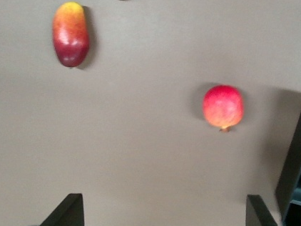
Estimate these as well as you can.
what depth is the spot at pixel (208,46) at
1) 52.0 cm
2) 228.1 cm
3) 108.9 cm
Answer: 1
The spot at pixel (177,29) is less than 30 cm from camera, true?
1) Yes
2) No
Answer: 2
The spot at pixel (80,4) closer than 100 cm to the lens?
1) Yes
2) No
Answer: 1
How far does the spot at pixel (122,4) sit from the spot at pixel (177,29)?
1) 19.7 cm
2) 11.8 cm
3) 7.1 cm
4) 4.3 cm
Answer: 2
